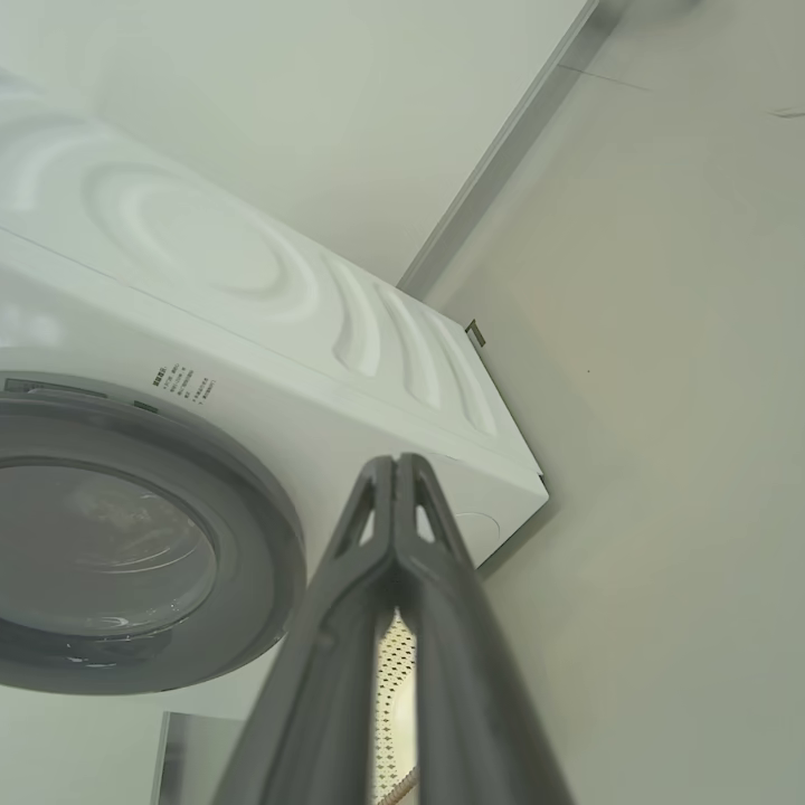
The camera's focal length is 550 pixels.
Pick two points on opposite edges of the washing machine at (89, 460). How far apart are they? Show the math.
Real size ~ 62.3 cm
Edge pixels: (54, 691), (138, 144)
Size in the image = sqrt((138 - 54)**2 + (691 - 144)**2) = 553 px
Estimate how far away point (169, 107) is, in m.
0.908
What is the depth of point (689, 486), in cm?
52.6
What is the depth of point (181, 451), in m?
0.471
